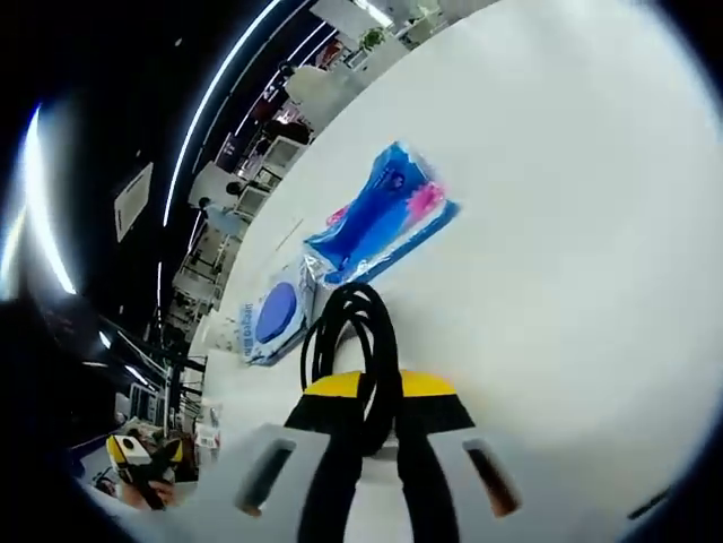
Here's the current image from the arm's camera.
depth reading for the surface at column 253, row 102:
3.893 metres
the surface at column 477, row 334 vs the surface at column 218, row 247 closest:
the surface at column 477, row 334
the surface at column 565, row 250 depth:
0.089 metres
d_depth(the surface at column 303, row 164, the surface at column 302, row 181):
0.134 metres
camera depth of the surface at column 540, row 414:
0.067 metres
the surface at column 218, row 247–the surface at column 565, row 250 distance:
5.838 metres
